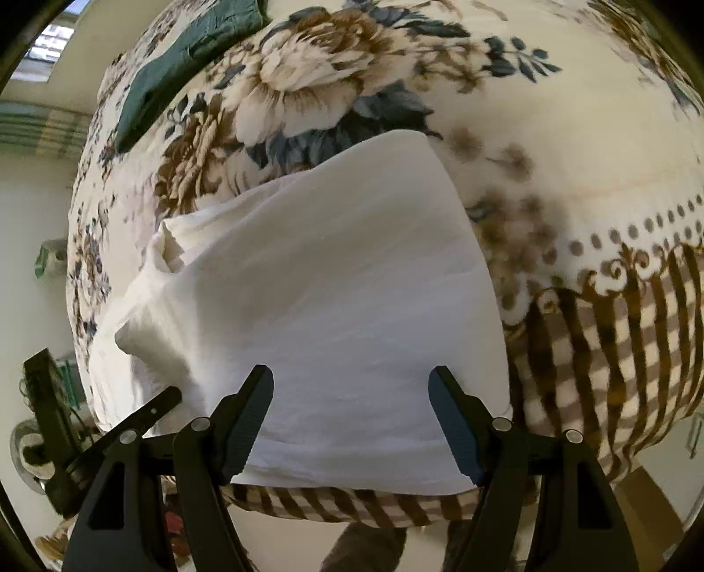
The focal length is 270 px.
viewer distance to the floral bed at (549,131): 0.115 m
sensor-to-spot at (560,201) distance: 0.118 m
the spot at (284,408) camera range: 0.160 m
greater camera distance (the spot at (566,265), the spot at (312,155)): the spot at (312,155)
the spot at (574,239) z-depth: 0.115 m
